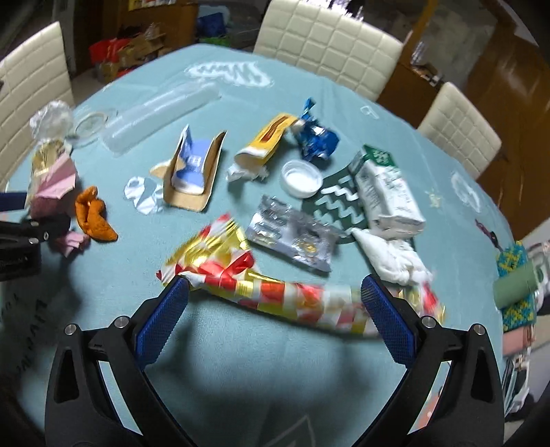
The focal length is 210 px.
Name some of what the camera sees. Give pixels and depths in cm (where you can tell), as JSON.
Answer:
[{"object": "long red-gold foil wrapper", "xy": [275, 285], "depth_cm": 12.3}, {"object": "pink wrapper", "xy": [54, 179]}, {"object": "torn blue carton", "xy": [192, 164], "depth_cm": 18.4}]

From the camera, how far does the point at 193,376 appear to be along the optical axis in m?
0.101

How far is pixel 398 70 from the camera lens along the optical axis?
1200 millimetres

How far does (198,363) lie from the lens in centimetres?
10.7

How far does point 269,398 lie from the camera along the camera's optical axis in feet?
0.342

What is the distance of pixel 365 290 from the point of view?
4.19 inches

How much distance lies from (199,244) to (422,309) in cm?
18.5

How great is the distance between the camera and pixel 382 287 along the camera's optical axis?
0.092 m

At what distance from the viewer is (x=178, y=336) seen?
0.112m

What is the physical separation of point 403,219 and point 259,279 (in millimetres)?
134

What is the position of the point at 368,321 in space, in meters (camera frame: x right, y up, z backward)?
(0.067, -0.072, -0.128)

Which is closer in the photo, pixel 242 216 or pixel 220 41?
pixel 242 216

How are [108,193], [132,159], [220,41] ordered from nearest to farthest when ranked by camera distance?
[108,193]
[132,159]
[220,41]

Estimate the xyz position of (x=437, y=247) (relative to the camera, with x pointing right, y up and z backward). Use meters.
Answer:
(0.221, -0.037, -0.225)

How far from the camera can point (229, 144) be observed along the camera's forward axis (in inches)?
8.35

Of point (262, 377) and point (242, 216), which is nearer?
point (262, 377)

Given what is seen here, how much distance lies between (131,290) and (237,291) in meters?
0.078

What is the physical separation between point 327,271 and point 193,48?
0.584 meters
